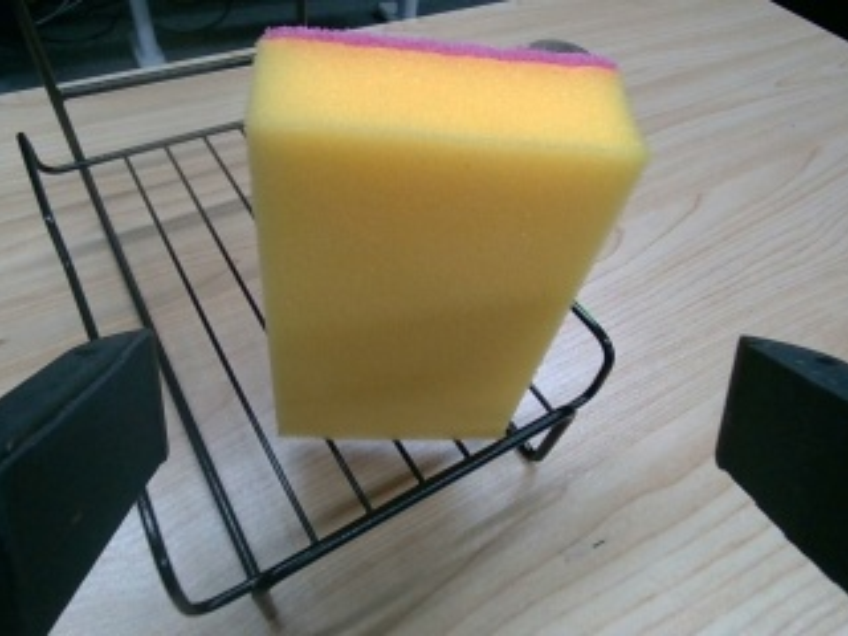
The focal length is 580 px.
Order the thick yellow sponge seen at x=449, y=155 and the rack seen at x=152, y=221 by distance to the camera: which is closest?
thick yellow sponge
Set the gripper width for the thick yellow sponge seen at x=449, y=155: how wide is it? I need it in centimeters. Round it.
7
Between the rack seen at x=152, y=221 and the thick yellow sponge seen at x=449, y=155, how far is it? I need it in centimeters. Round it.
22
